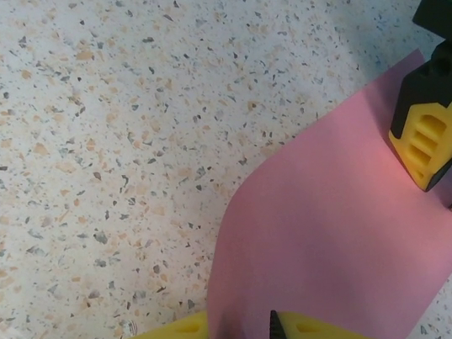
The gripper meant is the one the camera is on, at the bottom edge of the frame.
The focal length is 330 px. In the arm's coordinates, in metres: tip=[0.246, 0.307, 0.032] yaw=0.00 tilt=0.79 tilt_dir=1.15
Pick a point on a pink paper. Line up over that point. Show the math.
Pink paper: pixel (332, 237)
Where the gripper would land: (222, 320)
Error right in the picture ≈ 0.047 m
Error up in the picture ≈ 0.031 m
Picture right, in the arm's axes = (cos(yaw), sin(yaw)) = (cos(0.00), sin(0.00)) = (1.000, 0.000)
Picture up, in the arm's axes = (-sin(yaw), cos(yaw)) = (0.000, 1.000)
Move = error right × picture right + error up × picture up = 0.047 × (1.000, 0.000) + 0.031 × (0.000, 1.000) = (0.047, 0.031) m
Target = tip + move = (0.246, 0.307) + (0.047, 0.031) = (0.293, 0.338) m
Distance to move = √(0.047² + 0.031²) = 0.056 m
Lined up already (within 0.02 m)? 0.056 ≥ 0.02, so no
